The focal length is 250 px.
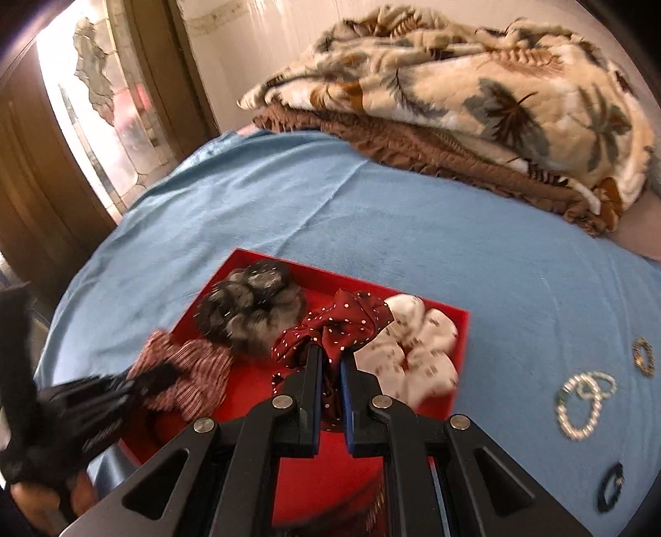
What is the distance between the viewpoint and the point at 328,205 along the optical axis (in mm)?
347

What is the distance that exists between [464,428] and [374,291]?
0.513 feet

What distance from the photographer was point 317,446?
0.211 ft

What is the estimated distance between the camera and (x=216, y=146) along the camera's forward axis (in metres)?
0.54

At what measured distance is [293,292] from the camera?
8.58 inches

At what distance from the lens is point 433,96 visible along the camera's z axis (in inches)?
10.79

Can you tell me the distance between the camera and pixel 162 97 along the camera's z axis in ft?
2.00

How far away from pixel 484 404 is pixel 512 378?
0.04 meters

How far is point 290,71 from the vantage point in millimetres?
432

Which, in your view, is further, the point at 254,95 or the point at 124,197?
the point at 124,197

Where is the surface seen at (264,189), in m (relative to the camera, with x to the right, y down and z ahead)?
(-0.105, -0.163, 0.399)

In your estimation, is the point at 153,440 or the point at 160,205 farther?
the point at 160,205

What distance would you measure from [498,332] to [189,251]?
38.9cm

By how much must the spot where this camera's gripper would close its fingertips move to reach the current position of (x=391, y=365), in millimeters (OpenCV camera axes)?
(44, 19, 39)

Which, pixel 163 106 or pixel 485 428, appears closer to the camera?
pixel 485 428

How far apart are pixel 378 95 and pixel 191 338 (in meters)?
0.43

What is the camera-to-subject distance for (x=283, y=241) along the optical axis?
1.008ft

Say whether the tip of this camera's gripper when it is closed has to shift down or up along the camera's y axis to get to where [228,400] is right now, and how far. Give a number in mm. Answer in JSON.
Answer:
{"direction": "down", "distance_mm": 61}

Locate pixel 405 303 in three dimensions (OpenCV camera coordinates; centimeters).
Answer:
(6.0, 1.4, 18.7)

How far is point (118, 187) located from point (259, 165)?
2.189 ft

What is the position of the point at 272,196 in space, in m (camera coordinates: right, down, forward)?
(-0.085, -0.143, 0.382)

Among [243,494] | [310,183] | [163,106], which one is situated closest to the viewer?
[243,494]

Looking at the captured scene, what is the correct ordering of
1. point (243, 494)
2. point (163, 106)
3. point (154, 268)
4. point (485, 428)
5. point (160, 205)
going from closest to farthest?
point (243, 494), point (485, 428), point (154, 268), point (160, 205), point (163, 106)

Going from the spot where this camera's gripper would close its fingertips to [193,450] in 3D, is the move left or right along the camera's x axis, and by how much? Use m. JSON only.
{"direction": "left", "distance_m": 0.037}

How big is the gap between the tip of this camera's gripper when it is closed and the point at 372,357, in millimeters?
57

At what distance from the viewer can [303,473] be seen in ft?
0.50

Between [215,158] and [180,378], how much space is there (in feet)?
1.56
